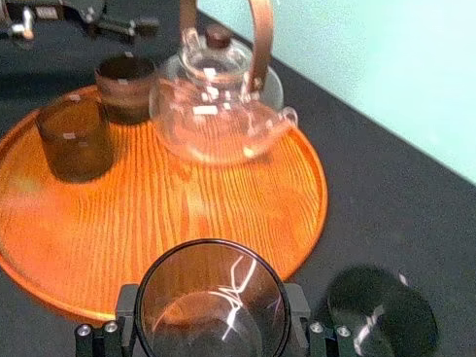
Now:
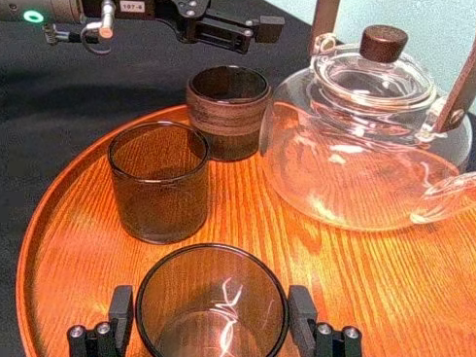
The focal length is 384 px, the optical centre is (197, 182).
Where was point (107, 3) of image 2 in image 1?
[27, 11]
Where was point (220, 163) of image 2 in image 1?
[124, 126]
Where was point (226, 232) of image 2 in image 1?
[127, 173]
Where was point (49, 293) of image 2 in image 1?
[0, 218]
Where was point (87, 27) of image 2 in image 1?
[13, 29]
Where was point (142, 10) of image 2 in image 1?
[54, 14]
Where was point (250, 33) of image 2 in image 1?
[133, 32]
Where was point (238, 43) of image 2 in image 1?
[126, 39]
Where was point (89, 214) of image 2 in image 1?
[26, 167]
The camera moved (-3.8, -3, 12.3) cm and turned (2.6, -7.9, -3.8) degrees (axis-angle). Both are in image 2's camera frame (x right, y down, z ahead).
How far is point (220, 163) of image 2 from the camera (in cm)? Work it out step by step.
Match in image 1: (124, 126)
Lens distortion: small
With the camera's turn undone = (124, 126) rotated by (-2.6, 7.9, 3.8) degrees = (181, 142)
Shift in x = 181 - 220 = -39 px
Pixels from centre = 181 - 197 = -16 px
Depth = (focal length · move right - pixels from centre · move ahead) / shift = (384 · (-3.8) - (-16) · 12.3) / (-39) = (-1459.2 - (-196.8)) / (-39) = -1262.4 / (-39) = 32.4 cm
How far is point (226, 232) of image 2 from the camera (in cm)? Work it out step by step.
Match in image 1: (127, 173)
Lens distortion: small
With the camera's turn undone = (127, 173) rotated by (-2.6, 7.9, 3.8) degrees = (181, 188)
Shift in x = 181 - 226 = -45 px
Pixels from centre = 181 - 197 = -16 px
Depth = (focal length · move right - pixels from centre · move ahead) / shift = (384 · (-3.8) - (-16) · 12.3) / (-45) = (-1459.2 - (-196.8)) / (-45) = -1262.4 / (-45) = 28.1 cm
